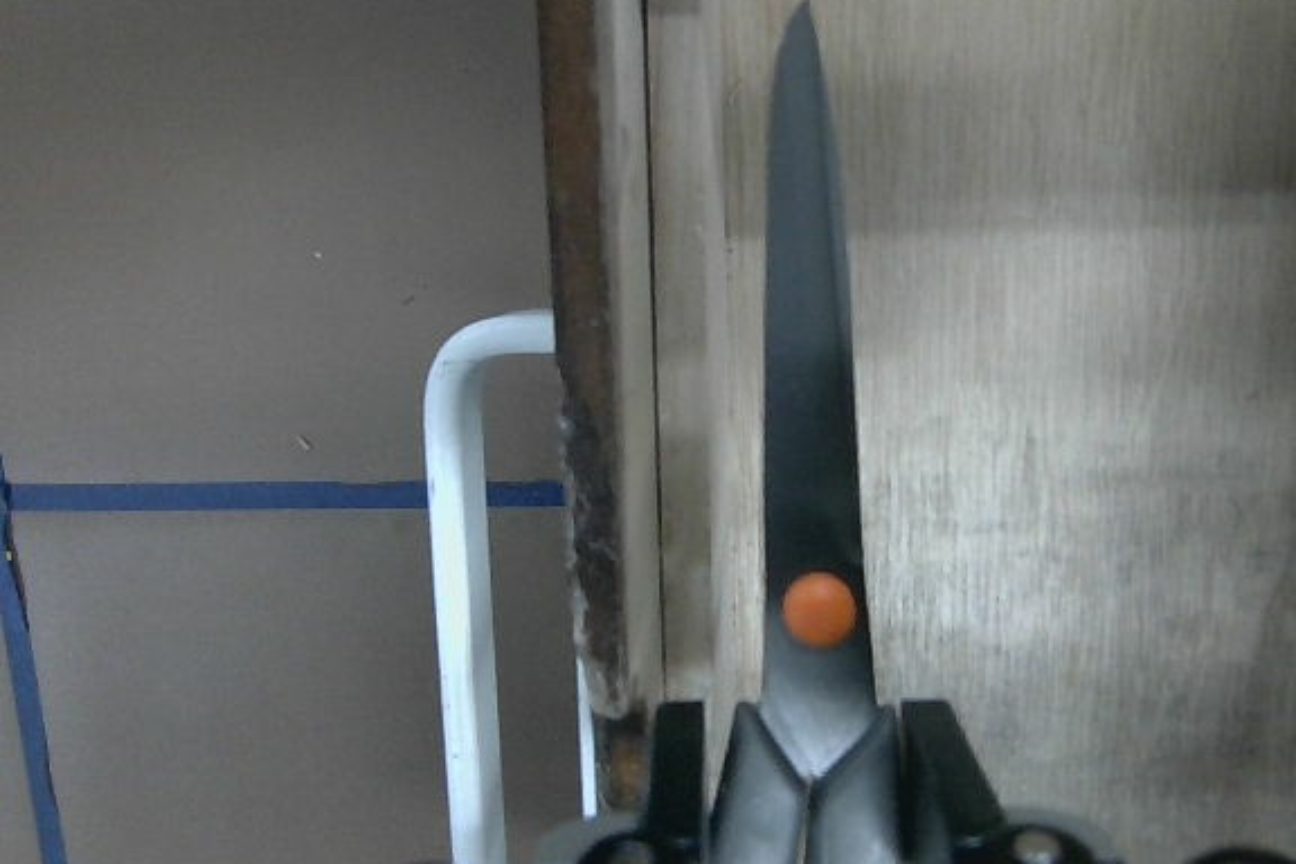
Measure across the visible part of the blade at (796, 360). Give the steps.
Physical size ~ 10.3 cm
Endpoints: (778, 61), (822, 773)
Size in pixels = sqrt((822 - 778)**2 + (773 - 61)**2) = 713 px
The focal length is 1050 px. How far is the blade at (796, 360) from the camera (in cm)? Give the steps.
Depth = focal length * physical size / size in pixels = 1050 * 10.3 / 713 = 15.2 cm
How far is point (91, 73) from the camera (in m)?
0.35
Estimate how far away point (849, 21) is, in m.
0.21
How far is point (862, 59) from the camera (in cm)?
21.5
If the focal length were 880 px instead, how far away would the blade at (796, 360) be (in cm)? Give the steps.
Depth = focal length * physical size / size in pixels = 880 * 10.3 / 713 = 12.7 cm
